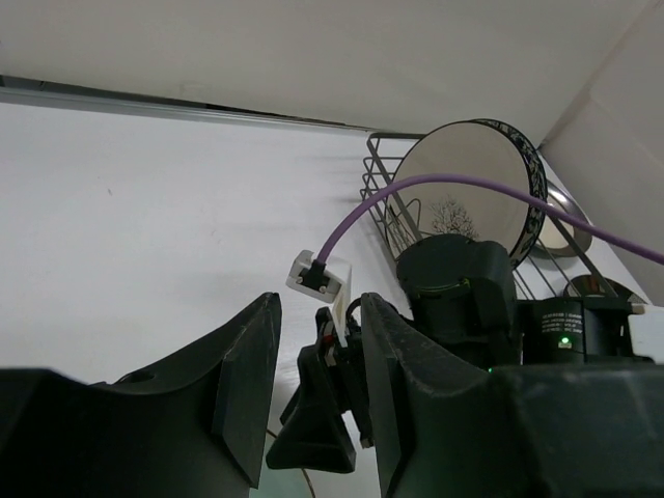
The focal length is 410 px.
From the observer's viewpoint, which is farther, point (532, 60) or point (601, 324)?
point (532, 60)

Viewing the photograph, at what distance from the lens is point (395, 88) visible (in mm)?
723

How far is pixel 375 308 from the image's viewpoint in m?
0.12

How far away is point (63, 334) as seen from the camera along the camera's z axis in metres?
0.37

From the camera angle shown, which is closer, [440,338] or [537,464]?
[537,464]

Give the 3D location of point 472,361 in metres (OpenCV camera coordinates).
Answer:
(0.091, 0.070, 0.266)

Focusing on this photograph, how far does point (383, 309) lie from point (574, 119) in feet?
3.21

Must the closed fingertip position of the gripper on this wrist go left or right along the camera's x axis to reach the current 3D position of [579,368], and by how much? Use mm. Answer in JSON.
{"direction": "right", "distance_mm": 27}

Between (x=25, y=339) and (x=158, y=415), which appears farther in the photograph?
(x=25, y=339)

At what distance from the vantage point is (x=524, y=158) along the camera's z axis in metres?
0.43

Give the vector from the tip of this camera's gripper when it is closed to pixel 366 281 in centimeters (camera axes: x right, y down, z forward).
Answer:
(4.7, 1.9, 38.3)

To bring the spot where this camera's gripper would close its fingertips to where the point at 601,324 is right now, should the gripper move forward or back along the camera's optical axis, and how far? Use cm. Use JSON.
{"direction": "forward", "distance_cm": 11.8}

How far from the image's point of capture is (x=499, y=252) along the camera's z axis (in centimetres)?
26.1

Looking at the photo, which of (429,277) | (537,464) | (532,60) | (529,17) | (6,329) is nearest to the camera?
(537,464)

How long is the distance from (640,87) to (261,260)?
788mm

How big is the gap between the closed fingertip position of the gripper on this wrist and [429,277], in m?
0.13

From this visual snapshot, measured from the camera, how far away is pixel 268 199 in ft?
1.84

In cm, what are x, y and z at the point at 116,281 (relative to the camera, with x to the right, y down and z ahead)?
(-22.8, 2.8, 42.1)

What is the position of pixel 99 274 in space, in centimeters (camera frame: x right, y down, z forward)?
(-24.5, 2.0, 41.9)

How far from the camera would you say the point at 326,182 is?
62.3 centimetres

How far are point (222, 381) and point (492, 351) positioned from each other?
0.23 meters

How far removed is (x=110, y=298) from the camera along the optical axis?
1.337ft

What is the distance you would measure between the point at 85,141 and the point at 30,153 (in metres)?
0.06

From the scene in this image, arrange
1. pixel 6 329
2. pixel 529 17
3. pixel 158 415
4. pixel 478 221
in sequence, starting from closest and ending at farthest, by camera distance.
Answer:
pixel 158 415, pixel 6 329, pixel 478 221, pixel 529 17

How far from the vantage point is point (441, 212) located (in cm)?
51.2

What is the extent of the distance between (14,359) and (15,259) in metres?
0.11

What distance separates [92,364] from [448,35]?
688 mm
